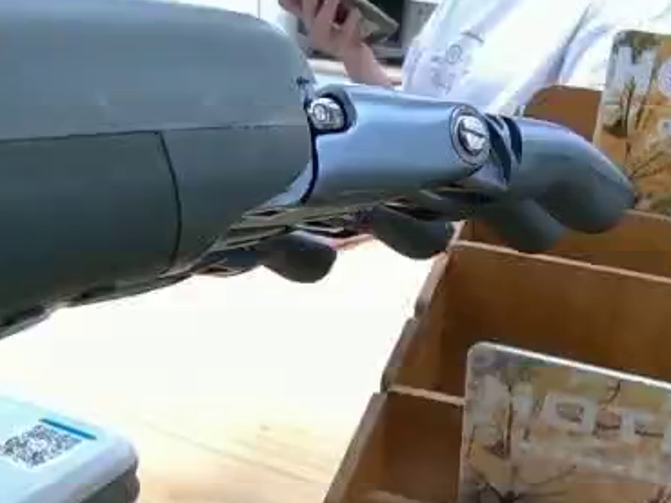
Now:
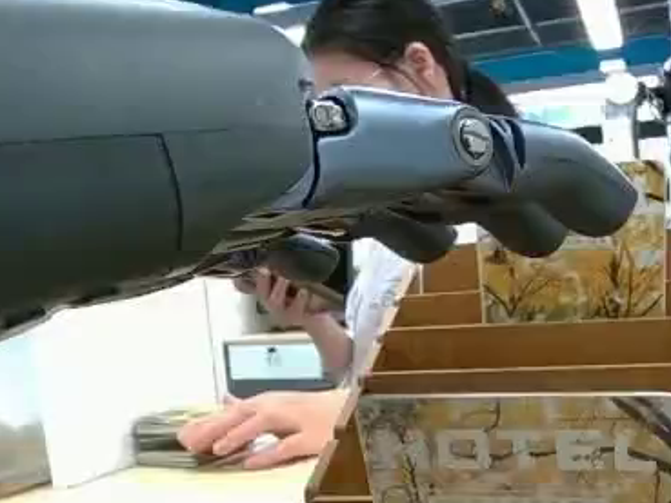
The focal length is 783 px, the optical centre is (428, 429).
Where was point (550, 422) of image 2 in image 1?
[667, 410]
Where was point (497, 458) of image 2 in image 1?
[601, 427]
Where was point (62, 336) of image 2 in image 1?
hidden
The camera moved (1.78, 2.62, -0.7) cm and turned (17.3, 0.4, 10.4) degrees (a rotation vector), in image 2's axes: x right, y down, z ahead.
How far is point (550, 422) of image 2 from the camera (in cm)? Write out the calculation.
Match in image 1: (667, 410)
Lens distortion: small
With the camera's turn undone = (667, 410) rotated by (-17.3, -0.4, -10.4) degrees = (683, 606)
Disparity in y = 606 - 422 = 184 px
Pixels from centre = 606 - 429 = 177 px
Depth = (focal length · move down - pixels from centre · move ahead) / disparity = (783 · 2.62 - 177 · (-0.7)) / 184 = (2051.46 - (-123.9)) / 184 = 2175.36 / 184 = 11.8 cm
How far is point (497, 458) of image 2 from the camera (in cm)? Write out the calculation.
Match in image 1: (601, 427)
Lens distortion: small
With the camera's turn undone = (601, 427) rotated by (-17.3, -0.4, -10.4) degrees = (621, 636)
Disparity in y = 636 - 458 = 178 px
Pixels from centre = 636 - 429 = 207 px
Depth = (focal length · move down - pixels from centre · move ahead) / disparity = (783 · 2.62 - 207 · (-0.7)) / 178 = (2051.46 - (-144.9)) / 178 = 2196.36 / 178 = 12.3 cm
